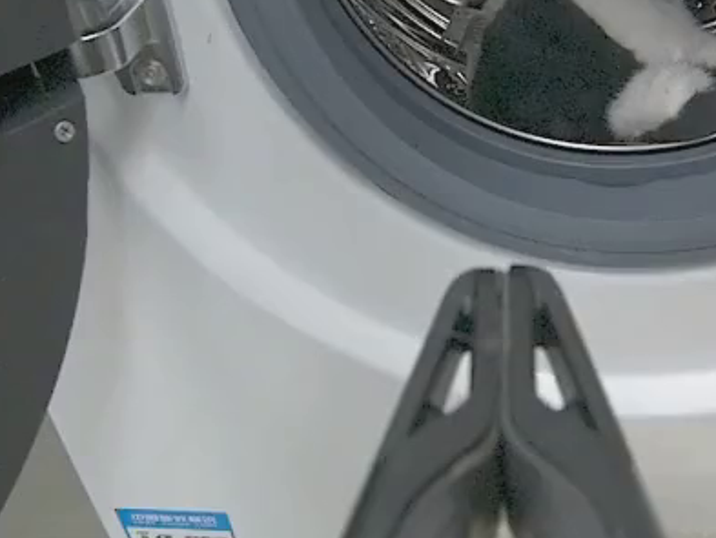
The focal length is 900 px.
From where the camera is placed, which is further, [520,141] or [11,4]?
[520,141]

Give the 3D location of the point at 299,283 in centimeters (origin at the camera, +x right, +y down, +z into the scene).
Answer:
(-2.9, 0.7, 44.5)

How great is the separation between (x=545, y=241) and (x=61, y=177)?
0.202 metres

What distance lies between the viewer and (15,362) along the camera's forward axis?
36.3 cm

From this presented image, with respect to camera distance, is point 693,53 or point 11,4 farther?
point 693,53

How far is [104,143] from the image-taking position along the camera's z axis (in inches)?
15.69

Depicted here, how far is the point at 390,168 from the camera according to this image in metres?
0.397

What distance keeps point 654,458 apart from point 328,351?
0.179 meters

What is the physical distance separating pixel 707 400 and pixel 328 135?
0.227 m

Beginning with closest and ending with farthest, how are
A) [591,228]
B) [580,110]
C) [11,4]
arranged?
1. [11,4]
2. [591,228]
3. [580,110]

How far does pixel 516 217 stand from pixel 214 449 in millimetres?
221

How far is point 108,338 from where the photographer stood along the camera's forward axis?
469 mm

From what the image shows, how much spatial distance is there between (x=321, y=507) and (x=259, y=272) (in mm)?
164

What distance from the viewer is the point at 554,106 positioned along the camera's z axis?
49.7 centimetres

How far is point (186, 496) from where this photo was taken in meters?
0.544

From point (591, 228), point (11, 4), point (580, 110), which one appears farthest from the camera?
point (580, 110)

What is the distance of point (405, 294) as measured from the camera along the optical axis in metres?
0.442

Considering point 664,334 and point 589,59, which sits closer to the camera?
point 664,334

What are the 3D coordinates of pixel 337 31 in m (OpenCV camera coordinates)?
(-0.009, -0.103, 0.390)

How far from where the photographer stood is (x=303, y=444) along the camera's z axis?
49.6cm

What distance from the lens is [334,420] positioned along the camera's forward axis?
478mm

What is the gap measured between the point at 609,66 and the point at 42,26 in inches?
12.31

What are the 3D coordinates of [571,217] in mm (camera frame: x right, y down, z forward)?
(96, -23, 399)
